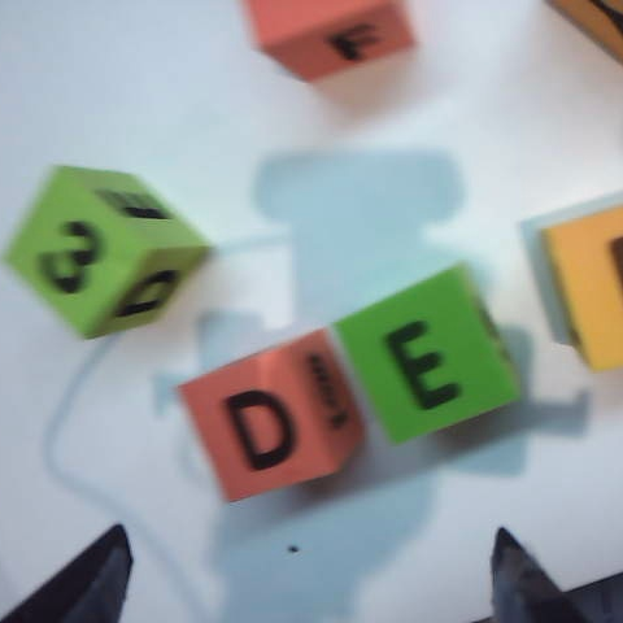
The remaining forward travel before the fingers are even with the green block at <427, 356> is 11 cm.
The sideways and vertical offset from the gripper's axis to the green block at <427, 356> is 3 cm to the right and 3 cm down.
